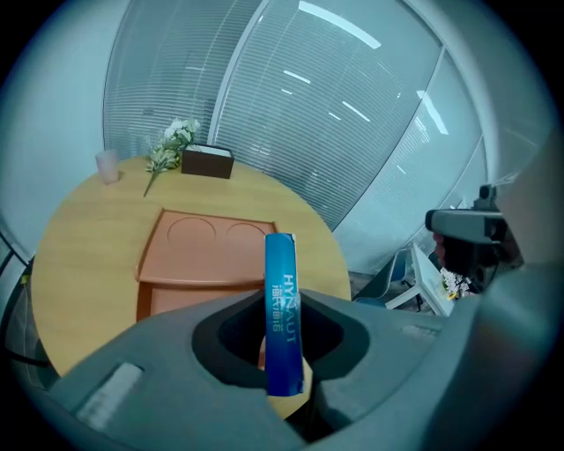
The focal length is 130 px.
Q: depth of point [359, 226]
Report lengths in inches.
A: About 45.2in.
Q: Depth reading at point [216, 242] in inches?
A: That's 8.8in.
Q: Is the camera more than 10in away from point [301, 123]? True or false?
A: True
